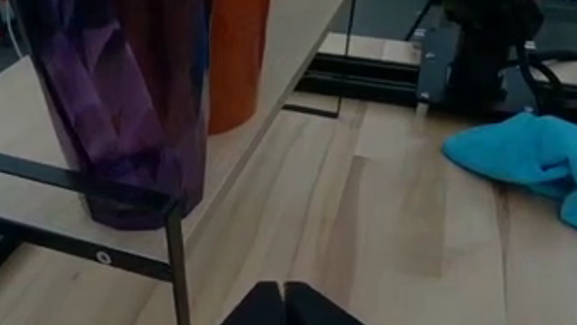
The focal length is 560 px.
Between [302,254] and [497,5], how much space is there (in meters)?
0.32

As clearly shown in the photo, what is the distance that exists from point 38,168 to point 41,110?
4.72 inches

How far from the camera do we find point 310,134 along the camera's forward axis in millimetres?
601

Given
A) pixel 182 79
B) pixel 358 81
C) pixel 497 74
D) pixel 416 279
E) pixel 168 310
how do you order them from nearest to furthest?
pixel 182 79
pixel 168 310
pixel 416 279
pixel 497 74
pixel 358 81

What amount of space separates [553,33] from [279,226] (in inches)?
119.12

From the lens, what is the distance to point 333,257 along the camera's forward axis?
451mm

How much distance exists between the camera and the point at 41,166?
23.4cm

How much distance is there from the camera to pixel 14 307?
386 mm

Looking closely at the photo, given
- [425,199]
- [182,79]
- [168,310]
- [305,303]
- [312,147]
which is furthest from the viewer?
[312,147]

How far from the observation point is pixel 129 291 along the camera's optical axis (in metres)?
0.41

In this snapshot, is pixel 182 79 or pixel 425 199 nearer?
pixel 182 79

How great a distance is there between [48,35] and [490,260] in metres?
0.38

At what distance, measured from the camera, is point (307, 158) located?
1.852 ft

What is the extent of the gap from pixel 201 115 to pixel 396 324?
0.24 metres

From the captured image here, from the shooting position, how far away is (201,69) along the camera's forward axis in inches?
9.01

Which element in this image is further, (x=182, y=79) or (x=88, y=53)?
(x=182, y=79)

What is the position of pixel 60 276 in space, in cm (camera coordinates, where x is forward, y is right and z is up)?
(41.5, -17.9, -8.9)

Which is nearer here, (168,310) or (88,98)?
(88,98)

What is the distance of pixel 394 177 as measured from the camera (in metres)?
0.55

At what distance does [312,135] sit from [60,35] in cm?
41.8

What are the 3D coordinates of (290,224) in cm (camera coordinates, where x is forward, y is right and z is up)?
(48.1, 0.0, -5.5)

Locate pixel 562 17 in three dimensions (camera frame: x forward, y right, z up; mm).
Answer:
(3099, 1418, 744)

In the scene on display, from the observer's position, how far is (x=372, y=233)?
1.567ft
